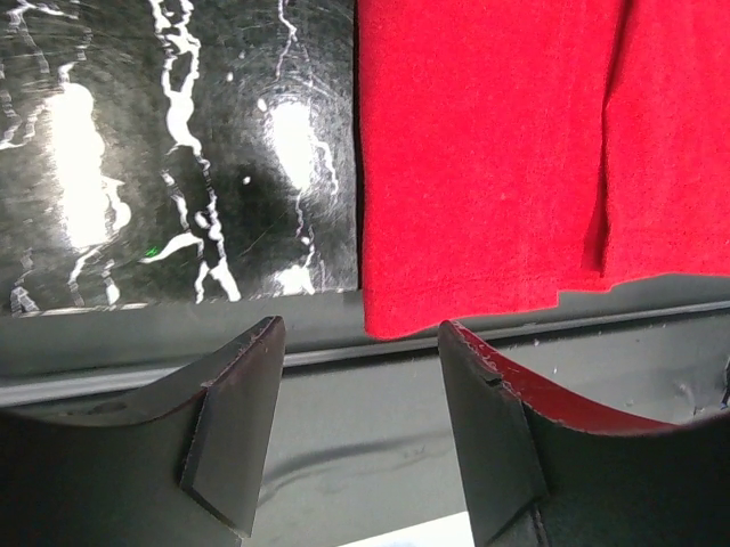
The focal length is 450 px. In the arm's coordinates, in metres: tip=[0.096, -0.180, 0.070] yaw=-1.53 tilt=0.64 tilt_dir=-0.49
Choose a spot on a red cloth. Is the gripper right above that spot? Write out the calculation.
Red cloth: pixel (495, 150)
Spot straight below the gripper: (314, 277)
Error right in the image ≈ 0.088 m
Error up in the image ≈ 0.056 m
Image right, in the arm's axes = (cos(yaw), sin(yaw)) = (cos(-1.53), sin(-1.53)) = (0.041, -0.999)
Image up, in the arm's axes = (-sin(yaw), cos(yaw)) = (0.999, 0.041)
Move = error right · image right + error up · image up = 0.088 · (0.041, -0.999) + 0.056 · (0.999, 0.041) = (0.060, -0.086) m
Goal = tip + move = (0.096, -0.180) + (0.060, -0.086) = (0.156, -0.266) m
Length of the move = √(0.060² + (-0.086)²) = 0.105 m
Lined up (within 0.02 m)? 0.105 ≥ 0.02, so no
